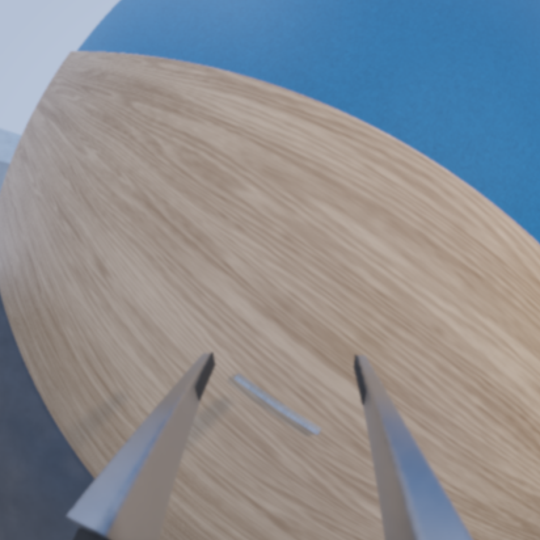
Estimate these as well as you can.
how much do we shift the wrist sideways to center the fingers on the driver bit near (278, 404)
No need to be exact.
left by 1 centimeter
how much do i slide the jaws over and up or down so they're lined up on the surface at (212, 448)
No need to be exact.
left by 7 centimeters / down by 13 centimeters
Relative to the hand, does the surface at (97, 383) fall on the left or right?
left
To center the surface at (214, 106) on the gripper's axis, what sideways and vertical motion is required? No need to be exact.
left by 7 centimeters / up by 15 centimeters
How far ahead along the tool axis is the driver bit near (278, 404) from the TCP? No need to be exact.
4 centimeters
how far till the fingertips are even with the surface at (97, 383)
No need to be exact.
9 centimeters
My hand camera: how far up or down to the driver bit near (278, 404) from my aim? No need to be exact.
down by 7 centimeters
